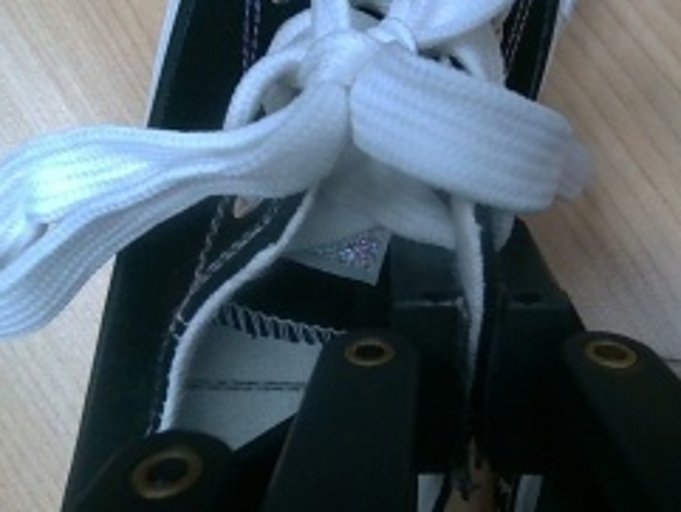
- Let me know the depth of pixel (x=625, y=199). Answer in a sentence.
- Pixel (x=625, y=199) sits about 15.5 cm away.
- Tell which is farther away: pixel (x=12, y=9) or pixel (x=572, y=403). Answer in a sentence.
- The more distant is pixel (x=12, y=9).
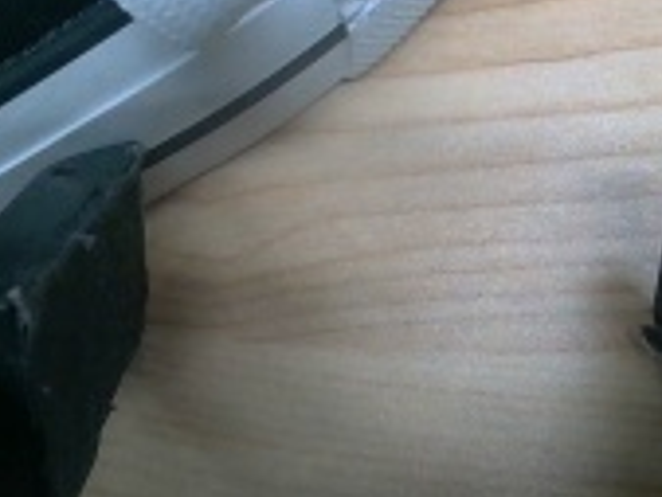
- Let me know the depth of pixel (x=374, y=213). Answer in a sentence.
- Pixel (x=374, y=213) sits about 11.3 cm away.
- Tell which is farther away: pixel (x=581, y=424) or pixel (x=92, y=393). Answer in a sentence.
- The more distant is pixel (x=581, y=424).
